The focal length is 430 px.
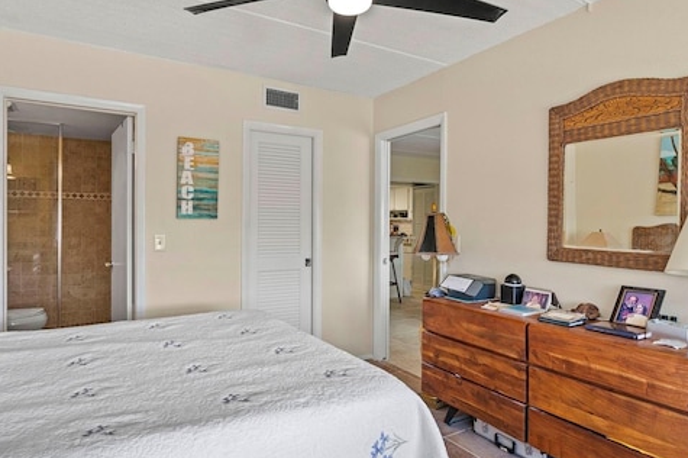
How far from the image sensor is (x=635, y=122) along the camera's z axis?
2.22 meters

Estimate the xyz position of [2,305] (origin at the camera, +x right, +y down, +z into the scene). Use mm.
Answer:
(-2131, 474, 2597)

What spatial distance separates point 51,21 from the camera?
8.11 feet

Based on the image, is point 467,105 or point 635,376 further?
point 467,105

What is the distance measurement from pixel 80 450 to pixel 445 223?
8.20 feet

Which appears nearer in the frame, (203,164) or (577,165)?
(577,165)

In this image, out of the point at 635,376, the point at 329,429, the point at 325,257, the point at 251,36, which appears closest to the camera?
the point at 329,429

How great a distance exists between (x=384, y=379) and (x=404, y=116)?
262 centimetres

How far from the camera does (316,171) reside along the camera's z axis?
3.83 m

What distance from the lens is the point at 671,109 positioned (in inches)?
82.7

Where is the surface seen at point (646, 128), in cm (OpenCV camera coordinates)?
(146, -49, 217)

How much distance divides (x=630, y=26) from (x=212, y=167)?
2.75m

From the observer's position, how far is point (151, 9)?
93.1 inches

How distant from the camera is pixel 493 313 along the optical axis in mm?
2458

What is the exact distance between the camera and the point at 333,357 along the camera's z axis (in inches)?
73.7

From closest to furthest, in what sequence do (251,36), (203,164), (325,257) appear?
(251,36)
(203,164)
(325,257)

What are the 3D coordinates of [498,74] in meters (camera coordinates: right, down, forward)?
(1.02, -1.02, 2.90)

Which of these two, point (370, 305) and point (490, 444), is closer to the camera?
point (490, 444)

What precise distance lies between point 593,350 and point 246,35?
2578mm

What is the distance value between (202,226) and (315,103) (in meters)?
1.46

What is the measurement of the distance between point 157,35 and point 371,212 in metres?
2.30

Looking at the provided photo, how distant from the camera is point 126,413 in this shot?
4.31 feet

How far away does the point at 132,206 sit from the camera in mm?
3071
